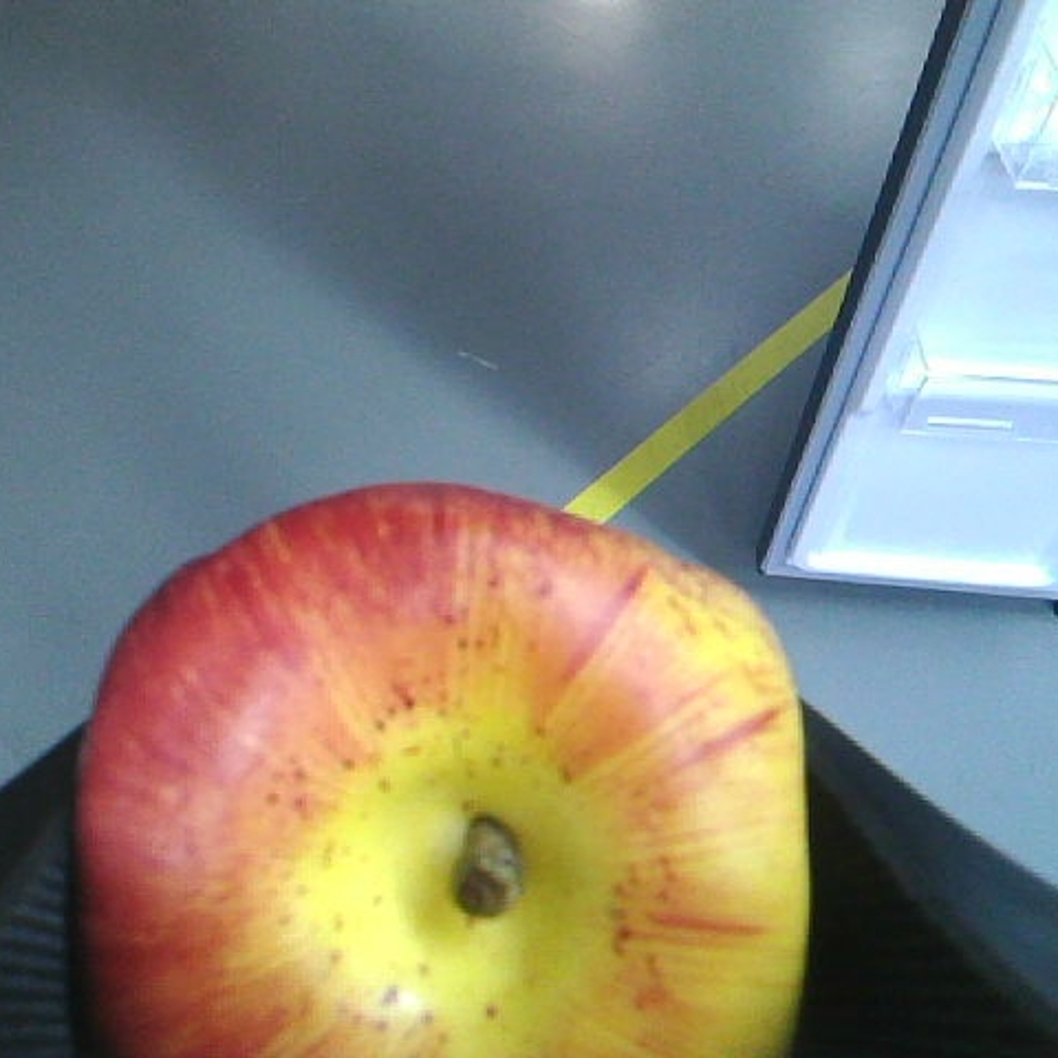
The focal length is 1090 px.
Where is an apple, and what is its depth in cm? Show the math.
Pixel: (441, 770)
Edge pixels: (80, 770), (803, 770)
Size in the image = 803 - 80 = 723 px
Real size ≈ 6.3 cm
Depth = focal length * real size / size in the image = 1090 * 6.3 / 723 = 9.5 cm
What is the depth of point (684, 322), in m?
1.700
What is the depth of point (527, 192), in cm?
191.0
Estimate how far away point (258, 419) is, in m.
1.594
